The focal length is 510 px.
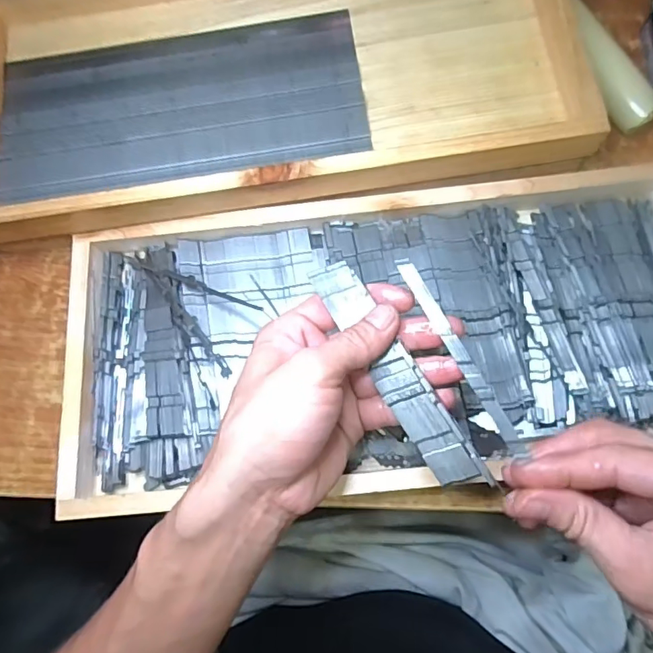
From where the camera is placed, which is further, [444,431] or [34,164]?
[34,164]

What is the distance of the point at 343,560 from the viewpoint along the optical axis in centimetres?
50.2

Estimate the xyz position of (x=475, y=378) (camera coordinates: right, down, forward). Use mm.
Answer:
(79, 28, 265)

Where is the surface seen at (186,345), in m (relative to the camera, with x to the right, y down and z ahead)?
(-0.094, 0.013, 0.349)

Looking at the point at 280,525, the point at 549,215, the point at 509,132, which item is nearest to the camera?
the point at 280,525

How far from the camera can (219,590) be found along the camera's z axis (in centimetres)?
26.0

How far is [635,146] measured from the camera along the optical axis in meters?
0.380

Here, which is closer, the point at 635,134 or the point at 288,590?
the point at 635,134

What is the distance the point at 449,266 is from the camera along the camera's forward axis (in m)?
0.351

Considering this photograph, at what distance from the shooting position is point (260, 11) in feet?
1.336

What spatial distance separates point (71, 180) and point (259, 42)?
0.577 ft

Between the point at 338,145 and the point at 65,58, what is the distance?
9.42 inches

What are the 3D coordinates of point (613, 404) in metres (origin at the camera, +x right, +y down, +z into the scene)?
(0.184, 0.050, 0.318)

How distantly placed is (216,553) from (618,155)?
38.9cm

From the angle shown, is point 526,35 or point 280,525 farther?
point 526,35

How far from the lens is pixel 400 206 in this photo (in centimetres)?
35.4

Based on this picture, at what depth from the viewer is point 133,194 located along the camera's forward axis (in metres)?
0.342

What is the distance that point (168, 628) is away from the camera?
25.9 cm

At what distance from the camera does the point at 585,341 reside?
1.089 ft

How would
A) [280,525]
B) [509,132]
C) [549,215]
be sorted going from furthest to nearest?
[549,215] → [509,132] → [280,525]

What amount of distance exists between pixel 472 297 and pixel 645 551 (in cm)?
17.6

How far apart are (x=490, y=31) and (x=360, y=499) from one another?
350 millimetres

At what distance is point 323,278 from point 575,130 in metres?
0.192
